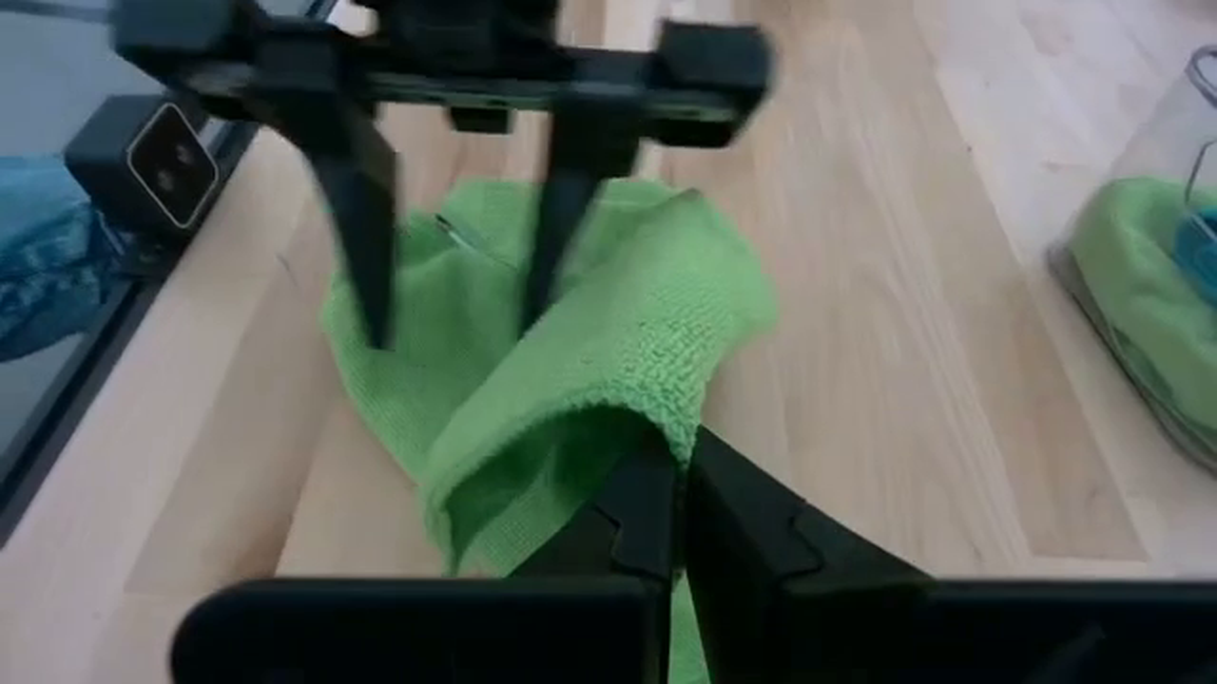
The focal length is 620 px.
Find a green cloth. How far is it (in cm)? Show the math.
Pixel: (1160, 320)
Opposite edges: (1116, 183), (1181, 420)
Apparent span = sqrt((1181 - 1116)^2 + (420 - 183)^2) = 246 px
Physical span ≈ 11.4 cm
Distance from the camera = focal length * physical span / apparent span = 620 * 11.4 / 246 = 28.7 cm
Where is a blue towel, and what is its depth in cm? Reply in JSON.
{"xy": [57, 249], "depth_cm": 28.3}
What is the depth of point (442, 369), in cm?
25.4
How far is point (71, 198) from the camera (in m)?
0.29
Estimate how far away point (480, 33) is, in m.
0.17
